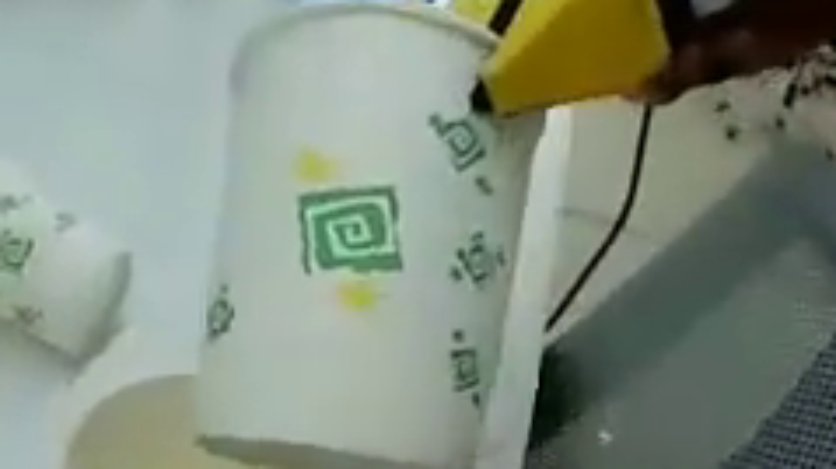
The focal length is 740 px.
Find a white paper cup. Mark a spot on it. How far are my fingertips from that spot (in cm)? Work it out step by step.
Where the fingertips would meet: pixel (315, 445), depth ≈ 12.4 cm
White paper cup: pixel (372, 201), depth ≈ 12.6 cm
Ahead = object depth - fingertip depth = 12.6 - 12.4 = 0.2 cm
Right of the fingertips ≈ 1.0 cm
Down from the fingertips ≈ -4.3 cm
Total distance = √(ahead² + right² + down²) = √(0.2² + 1.0² + (-4.3)²) = 4.4 cm
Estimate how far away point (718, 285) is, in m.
0.306
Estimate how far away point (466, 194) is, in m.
0.130
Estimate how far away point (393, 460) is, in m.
0.113
